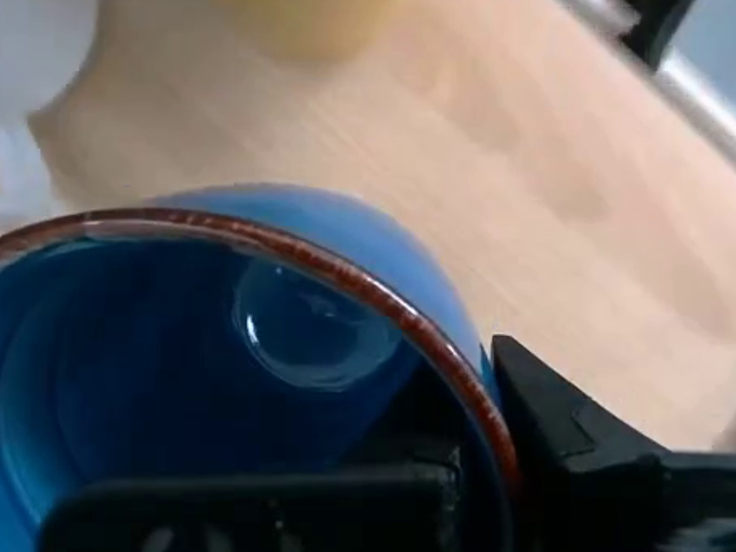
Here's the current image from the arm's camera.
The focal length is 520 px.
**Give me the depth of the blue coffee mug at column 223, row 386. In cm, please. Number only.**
13.7

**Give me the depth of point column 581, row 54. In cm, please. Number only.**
21.6

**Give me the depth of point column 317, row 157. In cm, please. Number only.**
21.6

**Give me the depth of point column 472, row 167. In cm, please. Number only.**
21.7

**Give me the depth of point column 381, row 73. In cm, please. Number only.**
21.4

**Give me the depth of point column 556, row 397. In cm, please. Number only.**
7.5

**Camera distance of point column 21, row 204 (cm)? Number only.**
19.6

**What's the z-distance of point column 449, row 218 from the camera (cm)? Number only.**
21.8

